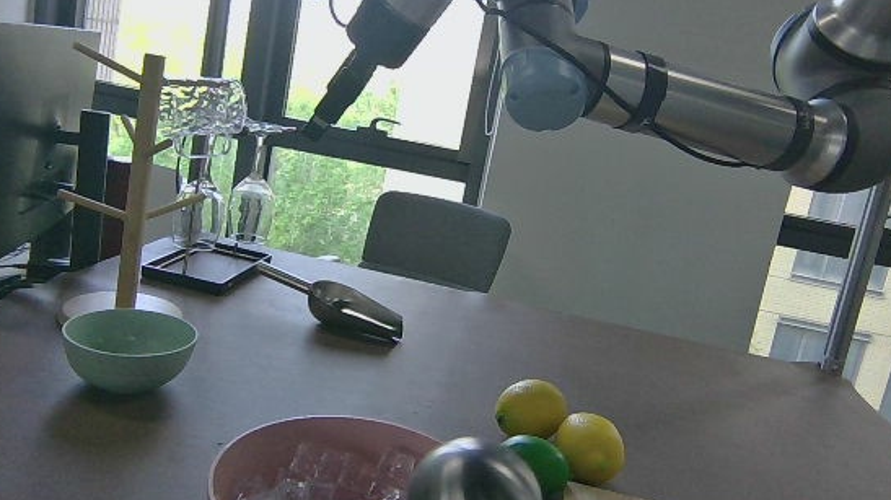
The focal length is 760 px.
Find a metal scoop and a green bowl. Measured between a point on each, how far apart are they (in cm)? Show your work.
Metal scoop: at (337, 303), depth ≈ 107.8 cm
Green bowl: at (131, 367), depth ≈ 74.1 cm
Gap in the image plane ≈ 16.7 cm
Depth gap = 107.8 - 74.1 = 33.7 cm
Straight-line distance = sqrt(gap in the image plane^2 + depth gap^2) = sqrt(16.7^2 + 33.7^2) = 37.6 cm
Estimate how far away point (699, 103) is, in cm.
73.7
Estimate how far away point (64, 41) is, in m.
1.109
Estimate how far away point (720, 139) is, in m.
0.754
